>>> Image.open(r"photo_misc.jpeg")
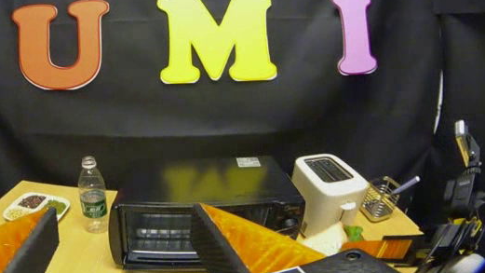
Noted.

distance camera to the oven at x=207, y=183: 55.4 cm
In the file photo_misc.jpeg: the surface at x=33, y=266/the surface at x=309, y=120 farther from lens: the surface at x=309, y=120
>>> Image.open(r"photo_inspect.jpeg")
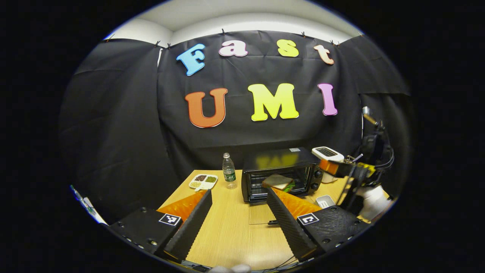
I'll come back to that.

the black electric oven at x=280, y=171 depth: 41.3 cm
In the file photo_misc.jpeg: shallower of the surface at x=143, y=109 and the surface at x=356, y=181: the surface at x=356, y=181
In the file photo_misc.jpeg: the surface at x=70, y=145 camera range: 79.7 cm
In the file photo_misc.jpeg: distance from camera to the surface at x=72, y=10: 69.0 cm
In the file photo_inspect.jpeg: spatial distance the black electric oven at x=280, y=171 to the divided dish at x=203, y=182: 44.8 cm
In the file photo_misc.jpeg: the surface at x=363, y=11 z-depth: 87.2 cm
